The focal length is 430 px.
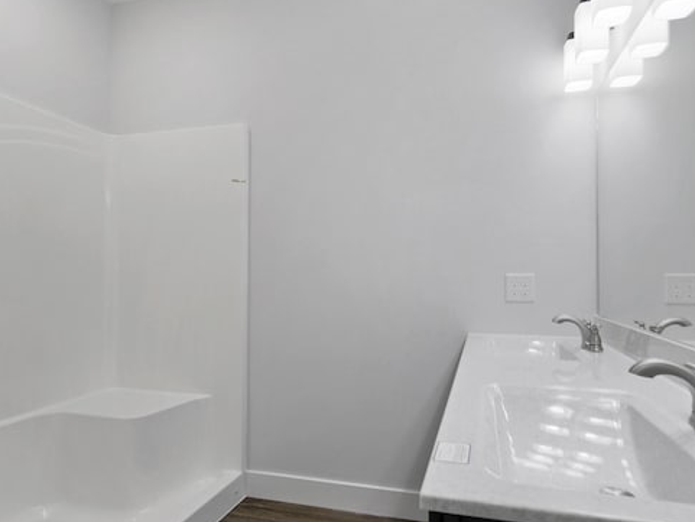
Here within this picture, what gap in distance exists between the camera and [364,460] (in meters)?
1.96

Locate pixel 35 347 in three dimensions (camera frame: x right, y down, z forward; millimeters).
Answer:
(-1406, 394, 1994)

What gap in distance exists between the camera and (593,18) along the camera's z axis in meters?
1.36

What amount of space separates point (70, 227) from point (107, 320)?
521 mm

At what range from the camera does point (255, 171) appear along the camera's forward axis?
2.18 meters

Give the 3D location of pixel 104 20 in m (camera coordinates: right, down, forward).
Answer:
(-1.35, -1.34, 2.47)

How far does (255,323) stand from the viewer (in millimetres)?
2150

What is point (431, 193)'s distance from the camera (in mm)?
1920

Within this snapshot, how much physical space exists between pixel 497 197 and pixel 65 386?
2.21m

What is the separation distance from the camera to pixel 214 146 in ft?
7.27

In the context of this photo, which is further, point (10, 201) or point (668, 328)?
point (10, 201)

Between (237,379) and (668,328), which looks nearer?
(668,328)

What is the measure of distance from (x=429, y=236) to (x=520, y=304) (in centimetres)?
49

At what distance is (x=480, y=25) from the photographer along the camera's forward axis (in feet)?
6.16

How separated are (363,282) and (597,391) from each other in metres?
1.15

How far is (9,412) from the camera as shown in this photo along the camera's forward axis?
1.87m

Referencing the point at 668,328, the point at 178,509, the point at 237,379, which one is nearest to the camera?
the point at 668,328

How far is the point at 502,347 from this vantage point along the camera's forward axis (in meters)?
1.59

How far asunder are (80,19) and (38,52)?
1.16ft

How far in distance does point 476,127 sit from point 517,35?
1.39ft

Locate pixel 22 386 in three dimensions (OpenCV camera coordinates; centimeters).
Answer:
(-141, 55, 192)

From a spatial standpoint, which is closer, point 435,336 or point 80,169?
point 435,336

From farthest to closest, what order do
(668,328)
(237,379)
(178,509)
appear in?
(237,379)
(178,509)
(668,328)
